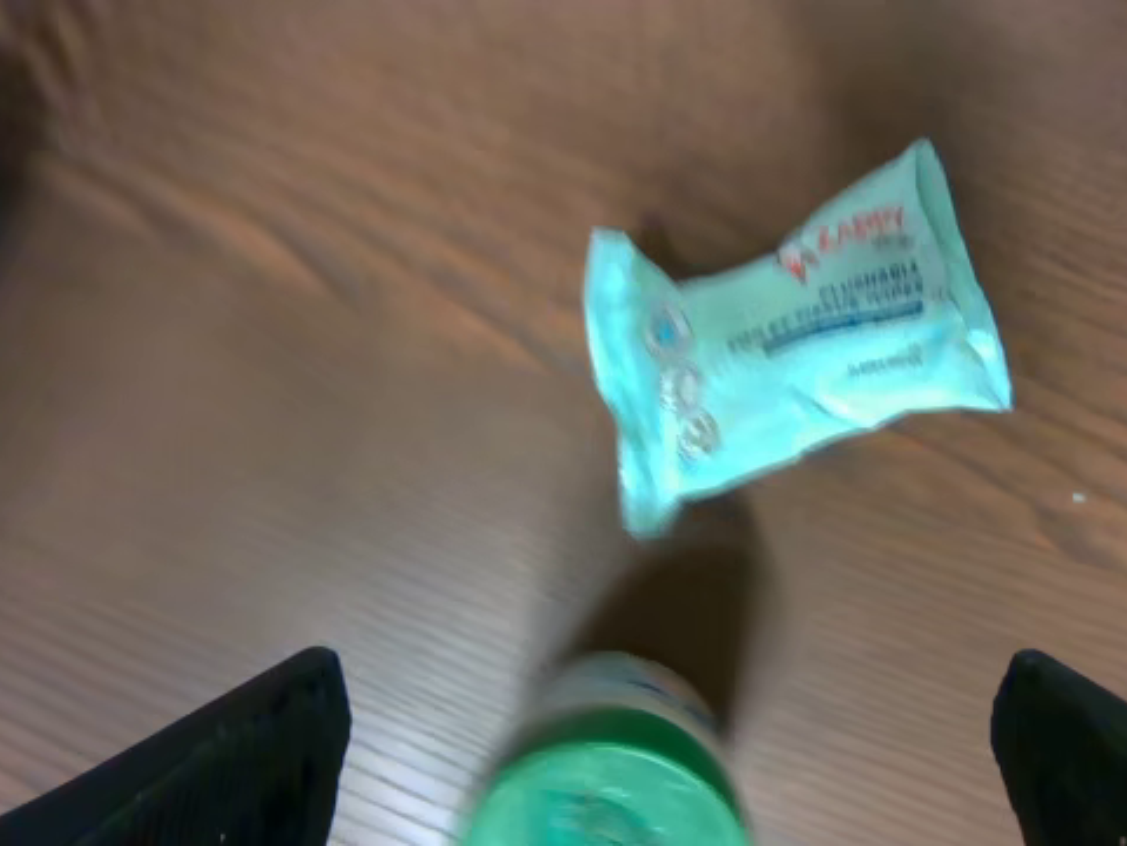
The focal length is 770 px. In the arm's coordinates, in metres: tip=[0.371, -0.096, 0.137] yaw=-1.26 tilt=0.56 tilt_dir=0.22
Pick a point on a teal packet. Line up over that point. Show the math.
Teal packet: at (766, 360)
Going straight down, the gripper lands at: (637, 577)
Gap right in the image ≈ 0.035 m
Gap up in the image ≈ 0.062 m
Image right, in the arm's axes = (cos(yaw), sin(yaw)) = (cos(-1.26), sin(-1.26)) = (0.306, -0.952)
Image up, in the arm's axes = (-sin(yaw), cos(yaw)) = (0.952, 0.306)
Move = gap right · image right + gap up · image up = 0.035 · (0.306, -0.952) + 0.062 · (0.952, 0.306) = (0.070, -0.014) m
Goal = tip + move = (0.371, -0.096) + (0.070, -0.014) = (0.441, -0.110) m
Distance to move = √(0.070² + (-0.014)²) = 0.071 m
Lined up already (within 0.02 m)? 0.071 ≥ 0.02, so no
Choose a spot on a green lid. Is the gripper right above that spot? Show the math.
Green lid: at (609, 783)
Going straight down, the gripper lands at: (637, 577)
Gap right in the image ≈ -0.007 m
Gap up in the image ≈ -0.030 m
Image right, in the arm's axes = (cos(yaw), sin(yaw)) = (cos(-1.26), sin(-1.26)) = (0.306, -0.952)
Image up, in the arm's axes = (-sin(yaw), cos(yaw)) = (0.952, 0.306)
Move = gap right · image right + gap up · image up = -0.007 · (0.306, -0.952) + (-0.030) · (0.952, 0.306) = (-0.031, -0.003) m
Goal = tip + move = (0.371, -0.096) + (-0.031, -0.003) = (0.340, -0.099) m
Distance to move = √((-0.031)² + (-0.003)²) = 0.031 m
Lined up (within 0.02 m)? 0.031 ≥ 0.02, so no
